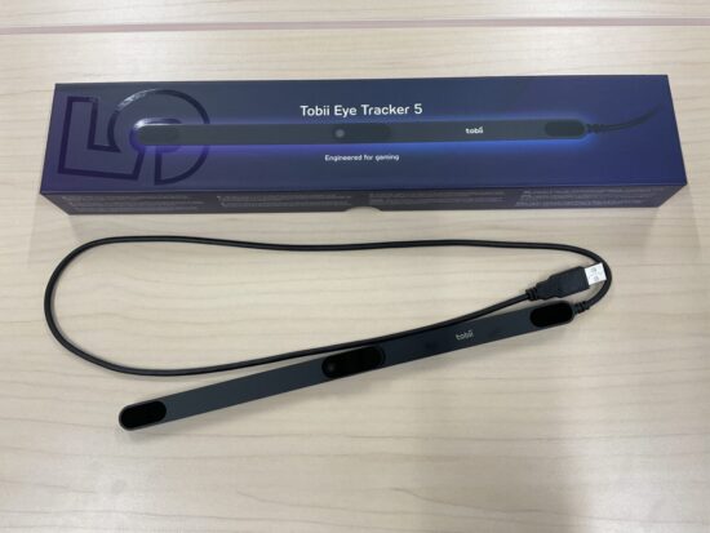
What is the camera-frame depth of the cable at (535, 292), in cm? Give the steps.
Opposite edges: (45, 295), (607, 295)
Actual size across the view ≈ 35.8 cm
Apparent size = 607 - 45 = 562 px
Focal length ≈ 600 px
Depth = focal length × actual size / apparent size = 600 × 35.8 / 562 = 38.2 cm
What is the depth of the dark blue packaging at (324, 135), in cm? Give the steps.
Opposite edges: (44, 151), (677, 139)
Actual size across the view ≈ 41.9 cm
Apparent size = √((677 - 44)² + (151 - 139)²) = 633 px
Depth = focal length × actual size / apparent size = 600 × 41.9 / 633 = 39.7 cm
